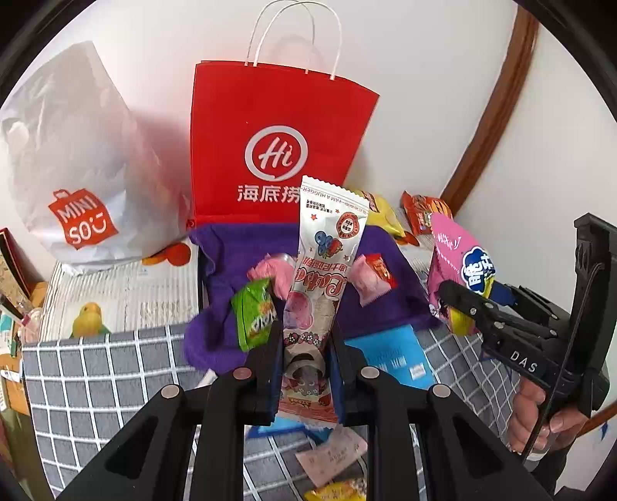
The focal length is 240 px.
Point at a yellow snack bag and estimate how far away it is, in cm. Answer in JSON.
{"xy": [382, 216], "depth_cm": 47.1}
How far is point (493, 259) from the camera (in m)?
0.52
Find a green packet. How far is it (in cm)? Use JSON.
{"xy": [253, 306], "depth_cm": 25.2}
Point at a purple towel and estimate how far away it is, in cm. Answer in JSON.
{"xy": [232, 249], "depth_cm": 35.8}
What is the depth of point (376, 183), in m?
0.53
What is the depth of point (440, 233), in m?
0.17
